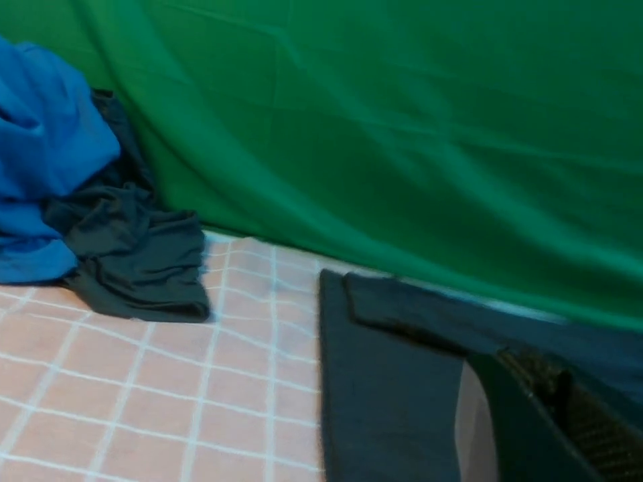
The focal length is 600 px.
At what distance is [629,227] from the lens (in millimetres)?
662

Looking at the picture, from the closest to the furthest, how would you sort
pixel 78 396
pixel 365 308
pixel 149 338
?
1. pixel 78 396
2. pixel 149 338
3. pixel 365 308

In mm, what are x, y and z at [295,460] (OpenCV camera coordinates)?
(-16, 136, 372)

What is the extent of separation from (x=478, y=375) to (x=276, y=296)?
18.16 inches

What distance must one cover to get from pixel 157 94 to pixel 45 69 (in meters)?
0.12

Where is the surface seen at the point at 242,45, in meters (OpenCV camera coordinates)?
(-0.075, -0.186, 0.575)

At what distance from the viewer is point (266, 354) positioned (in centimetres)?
47.1

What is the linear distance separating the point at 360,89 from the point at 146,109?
214 millimetres

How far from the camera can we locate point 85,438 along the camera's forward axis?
0.34 m

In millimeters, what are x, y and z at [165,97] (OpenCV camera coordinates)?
(-154, -143, 595)

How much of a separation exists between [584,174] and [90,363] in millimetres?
505

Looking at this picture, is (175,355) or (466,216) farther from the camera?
(466,216)

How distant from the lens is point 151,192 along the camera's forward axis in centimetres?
60.4

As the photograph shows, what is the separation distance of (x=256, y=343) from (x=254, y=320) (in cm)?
3.6

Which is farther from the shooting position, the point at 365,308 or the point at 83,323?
the point at 365,308

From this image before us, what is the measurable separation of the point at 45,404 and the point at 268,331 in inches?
7.56

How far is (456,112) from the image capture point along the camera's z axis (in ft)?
1.99

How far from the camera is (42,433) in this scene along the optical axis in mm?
336

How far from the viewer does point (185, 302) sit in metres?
0.49

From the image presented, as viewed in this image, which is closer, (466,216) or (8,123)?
(8,123)

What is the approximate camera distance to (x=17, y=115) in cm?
45.1

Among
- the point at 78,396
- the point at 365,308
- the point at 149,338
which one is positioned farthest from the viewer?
the point at 365,308

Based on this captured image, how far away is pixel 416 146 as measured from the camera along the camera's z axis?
0.62m
